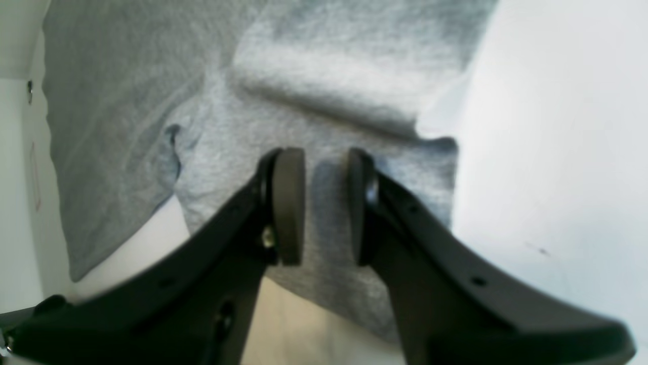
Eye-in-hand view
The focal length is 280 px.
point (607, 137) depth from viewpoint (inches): 3.2
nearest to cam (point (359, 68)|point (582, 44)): point (582, 44)
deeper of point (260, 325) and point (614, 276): point (260, 325)
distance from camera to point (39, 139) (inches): 19.4
